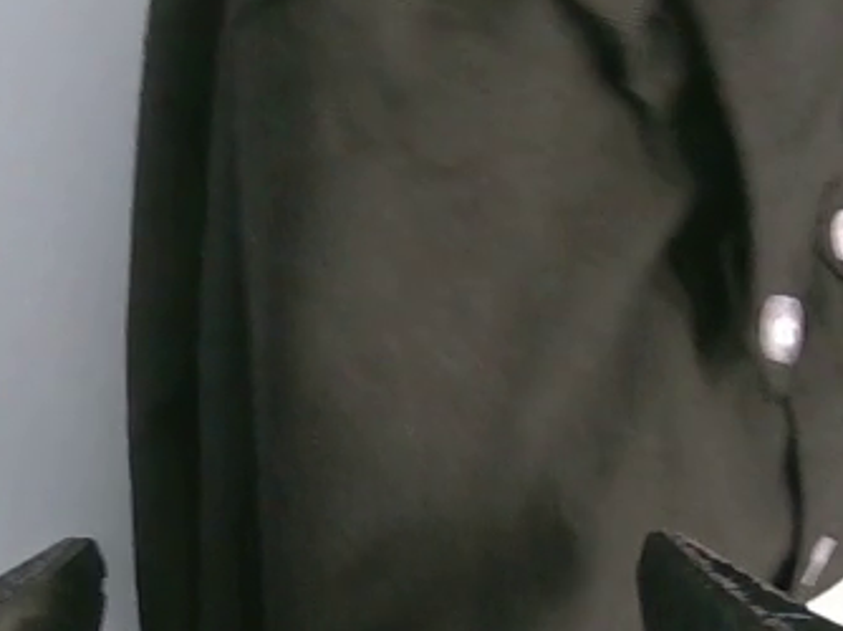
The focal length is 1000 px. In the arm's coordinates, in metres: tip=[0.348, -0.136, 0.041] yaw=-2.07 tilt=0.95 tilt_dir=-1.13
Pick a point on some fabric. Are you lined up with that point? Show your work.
Fabric: at (508, 112)
Where the gripper would land if lowered straight down: (363, 541)
Offset right in the image ≈ 0.034 m
Offset up in the image ≈ 0.064 m
Image right, in the arm's axes = (cos(yaw), sin(yaw)) = (cos(-2.07), sin(-2.07)) = (-0.479, -0.878)
Image up, in the arm's axes = (-sin(yaw), cos(yaw)) = (0.878, -0.479)
Move = offset right × image right + offset up × image up = 0.034 × (-0.479, -0.878) + 0.064 × (0.878, -0.479) = (0.040, -0.061) m
Goal = tip + move = (0.348, -0.136) + (0.040, -0.061) = (0.388, -0.197) m
Length of the move = √(0.040² + (-0.061)²) = 0.073 m
Lined up (within 0.02 m)? 0.073 ≥ 0.02, so no
